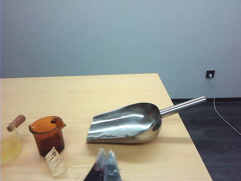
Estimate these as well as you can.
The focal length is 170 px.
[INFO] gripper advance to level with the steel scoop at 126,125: 0.228 meters
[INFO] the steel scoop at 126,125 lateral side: right
